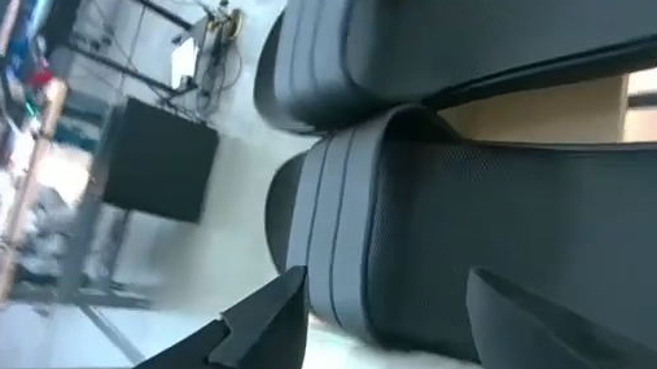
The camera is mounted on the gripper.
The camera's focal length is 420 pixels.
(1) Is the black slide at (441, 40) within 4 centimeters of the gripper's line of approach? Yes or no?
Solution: no
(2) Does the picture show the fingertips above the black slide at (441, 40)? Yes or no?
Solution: no
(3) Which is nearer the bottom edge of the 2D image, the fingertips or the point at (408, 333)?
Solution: the point at (408, 333)
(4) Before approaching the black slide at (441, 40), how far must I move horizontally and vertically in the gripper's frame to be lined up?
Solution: 0.03 meters to the right, 0.06 meters up
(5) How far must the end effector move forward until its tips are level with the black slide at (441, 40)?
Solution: about 0.09 meters
